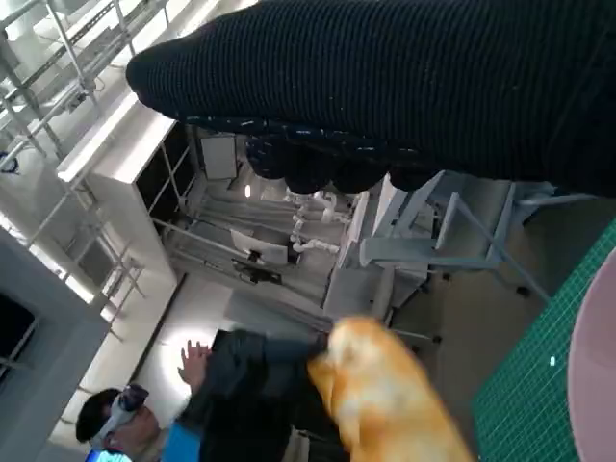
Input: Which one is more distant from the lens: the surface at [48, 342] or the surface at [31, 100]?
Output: The surface at [48, 342] is further.
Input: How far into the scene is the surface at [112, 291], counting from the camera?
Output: The surface at [112, 291] sits about 4.02 m away.
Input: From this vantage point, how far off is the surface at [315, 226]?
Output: Close to 4.53 m.
